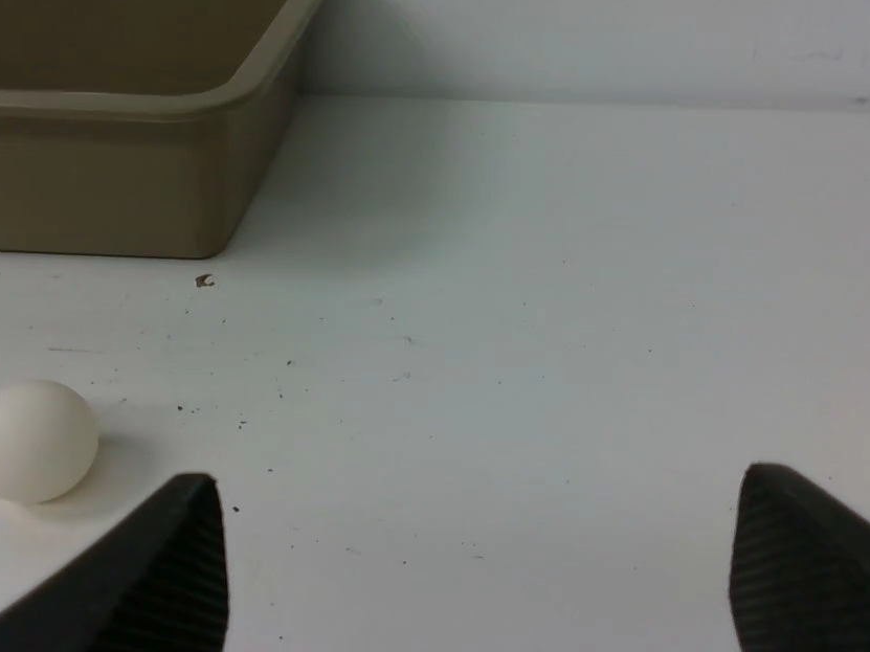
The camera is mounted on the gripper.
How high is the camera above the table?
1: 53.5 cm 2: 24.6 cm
2: 24.6 cm
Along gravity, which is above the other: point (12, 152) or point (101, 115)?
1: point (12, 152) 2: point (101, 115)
2: point (101, 115)
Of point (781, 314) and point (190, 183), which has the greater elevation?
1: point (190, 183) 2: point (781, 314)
1: point (190, 183)
